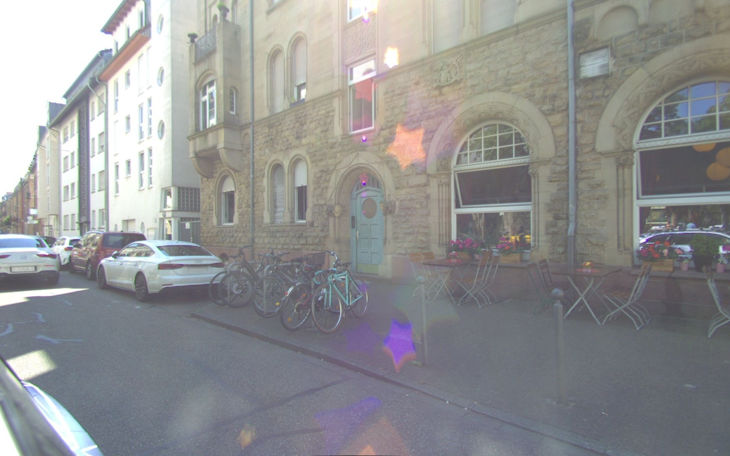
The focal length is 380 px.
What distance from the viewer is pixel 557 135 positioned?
696 cm

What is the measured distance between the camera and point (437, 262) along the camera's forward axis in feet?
28.4

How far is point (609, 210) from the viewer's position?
21.2 feet

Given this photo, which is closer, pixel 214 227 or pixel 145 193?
pixel 214 227

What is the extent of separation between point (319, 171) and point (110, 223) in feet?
72.9

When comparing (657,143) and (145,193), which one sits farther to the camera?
(145,193)

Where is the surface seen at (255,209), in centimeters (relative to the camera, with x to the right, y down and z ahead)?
(-382, -60, 1394)

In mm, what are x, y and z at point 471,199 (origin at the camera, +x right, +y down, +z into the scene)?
(2634, -618, 8937)

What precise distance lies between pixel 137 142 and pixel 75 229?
56.7ft

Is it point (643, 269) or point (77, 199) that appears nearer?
point (643, 269)

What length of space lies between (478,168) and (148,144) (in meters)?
19.9

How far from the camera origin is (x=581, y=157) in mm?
6721

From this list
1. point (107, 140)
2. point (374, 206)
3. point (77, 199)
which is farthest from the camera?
point (77, 199)

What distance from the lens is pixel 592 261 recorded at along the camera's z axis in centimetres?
659

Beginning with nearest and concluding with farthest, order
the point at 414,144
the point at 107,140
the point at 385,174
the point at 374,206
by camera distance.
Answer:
the point at 414,144
the point at 385,174
the point at 374,206
the point at 107,140

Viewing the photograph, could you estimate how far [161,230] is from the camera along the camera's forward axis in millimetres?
20488

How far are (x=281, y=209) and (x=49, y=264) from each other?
6716 millimetres

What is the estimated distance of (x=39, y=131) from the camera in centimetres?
4790

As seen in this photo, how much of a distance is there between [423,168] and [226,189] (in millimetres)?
9949

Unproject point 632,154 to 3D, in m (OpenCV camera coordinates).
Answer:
(4.51, -1.16, 6.26)

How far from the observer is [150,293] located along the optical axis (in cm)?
830

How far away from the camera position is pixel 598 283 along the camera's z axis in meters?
6.48

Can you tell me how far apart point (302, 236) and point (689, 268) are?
928 centimetres
